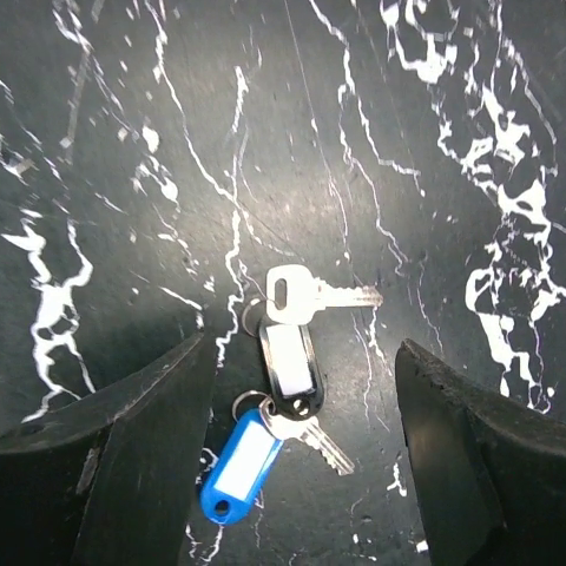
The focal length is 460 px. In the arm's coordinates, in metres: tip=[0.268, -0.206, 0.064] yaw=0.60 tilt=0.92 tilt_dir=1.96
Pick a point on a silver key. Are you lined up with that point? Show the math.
Silver key: at (308, 294)
Going straight down, the gripper lands at: (274, 333)
Error right in the picture ≈ 0.015 m
Error up in the picture ≈ 0.017 m
Picture right, in the arm's axes = (cos(yaw), sin(yaw)) = (cos(0.60), sin(0.60)) = (0.825, 0.565)
Picture up, in the arm's axes = (-sin(yaw), cos(yaw)) = (-0.565, 0.825)
Move = error right × picture right + error up × picture up = 0.015 × (0.825, 0.565) + 0.017 × (-0.565, 0.825) = (0.003, 0.022) m
New position = tip + move = (0.268, -0.206) + (0.003, 0.022) = (0.271, -0.184) m
Distance to move = √(0.003² + 0.022²) = 0.022 m
Lined up (within 0.02 m)? 0.022 ≥ 0.02, so no
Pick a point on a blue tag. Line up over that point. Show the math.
Blue tag: at (235, 482)
Going straight down, the gripper lands at: (274, 333)
Error right in the picture ≈ -0.016 m
Error up in the picture ≈ -0.061 m
Picture right, in the arm's axes = (cos(yaw), sin(yaw)) = (cos(0.60), sin(0.60)) = (0.825, 0.565)
Picture up, in the arm's axes = (-sin(yaw), cos(yaw)) = (-0.565, 0.825)
Move = error right × picture right + error up × picture up = -0.016 × (0.825, 0.565) + (-0.061) × (-0.565, 0.825) = (0.021, -0.059) m
New position = tip + move = (0.268, -0.206) + (0.021, -0.059) = (0.289, -0.265) m
Distance to move = √(0.021² + (-0.059)²) = 0.063 m
Already lined up (within 0.02 m)? 0.063 ≥ 0.02, so no
